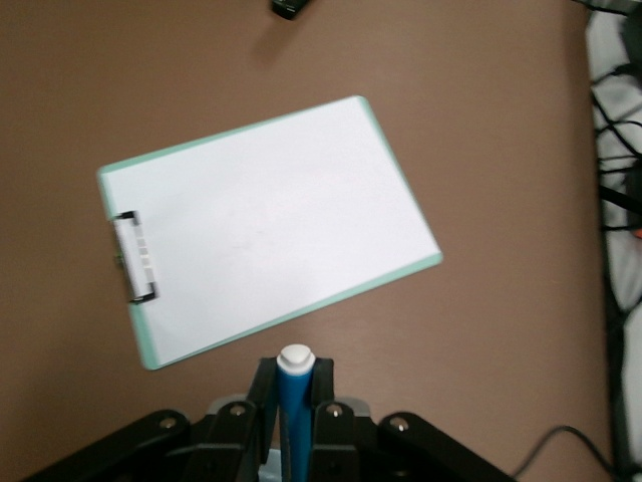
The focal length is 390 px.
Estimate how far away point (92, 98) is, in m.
0.440
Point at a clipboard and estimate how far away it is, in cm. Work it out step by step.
Pixel: (253, 226)
Edge pixels: (125, 269), (399, 169)
Span in pixels = sqrt((399 - 125)^2 + (269 - 169)^2) = 292 px
True span ≈ 30.4 cm
Depth = focal length * true span / span in pixels = 390 * 30.4 / 292 = 40.6 cm
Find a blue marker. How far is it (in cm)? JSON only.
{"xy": [295, 362], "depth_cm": 14.7}
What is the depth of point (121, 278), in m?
0.377
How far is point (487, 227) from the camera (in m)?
0.425
